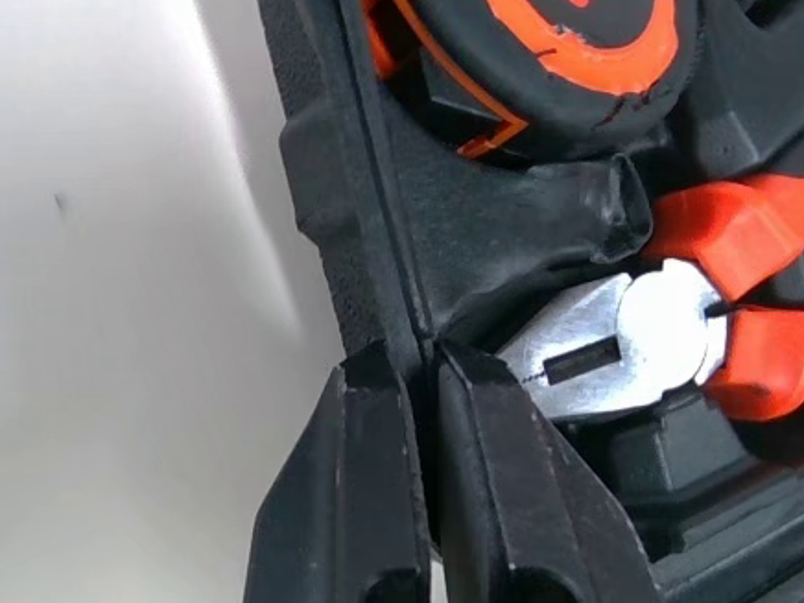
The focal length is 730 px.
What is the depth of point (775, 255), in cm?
11.6
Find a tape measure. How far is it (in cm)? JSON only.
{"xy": [532, 8], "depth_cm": 9.8}
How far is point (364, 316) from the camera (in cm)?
9.6
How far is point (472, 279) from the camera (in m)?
0.103
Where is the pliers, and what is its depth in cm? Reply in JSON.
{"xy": [622, 340], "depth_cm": 10.8}
